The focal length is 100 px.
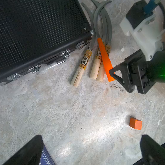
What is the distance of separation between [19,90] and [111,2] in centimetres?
44.1

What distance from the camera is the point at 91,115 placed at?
0.34 meters

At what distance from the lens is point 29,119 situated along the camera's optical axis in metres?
0.31

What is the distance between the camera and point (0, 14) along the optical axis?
258 mm

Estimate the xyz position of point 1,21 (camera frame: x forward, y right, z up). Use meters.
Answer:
(0.258, -0.193, 0.139)

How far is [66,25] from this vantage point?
0.926 ft

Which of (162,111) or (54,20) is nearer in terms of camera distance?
(54,20)

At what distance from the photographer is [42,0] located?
276 millimetres

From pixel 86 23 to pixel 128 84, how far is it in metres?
0.21

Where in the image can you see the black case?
[17, 31]

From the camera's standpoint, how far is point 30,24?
0.880 feet

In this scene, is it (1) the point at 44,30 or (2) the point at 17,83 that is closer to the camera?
(1) the point at 44,30

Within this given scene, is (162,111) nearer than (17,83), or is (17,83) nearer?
(17,83)

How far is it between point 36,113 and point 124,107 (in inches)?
11.87

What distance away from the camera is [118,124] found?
0.36 metres

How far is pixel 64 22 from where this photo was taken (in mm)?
282

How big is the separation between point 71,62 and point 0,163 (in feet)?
1.10

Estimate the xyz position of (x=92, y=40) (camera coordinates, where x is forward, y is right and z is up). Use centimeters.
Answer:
(35.2, 3.8, 14.0)
